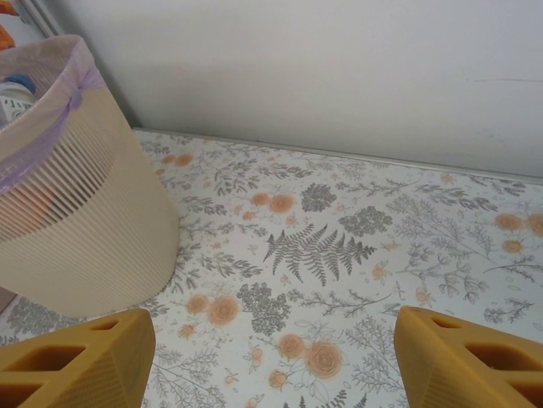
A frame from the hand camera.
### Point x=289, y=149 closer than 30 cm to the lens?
Nope.

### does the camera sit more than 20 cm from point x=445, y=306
Yep.

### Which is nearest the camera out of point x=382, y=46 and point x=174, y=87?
point x=382, y=46

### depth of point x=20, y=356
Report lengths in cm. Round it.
7

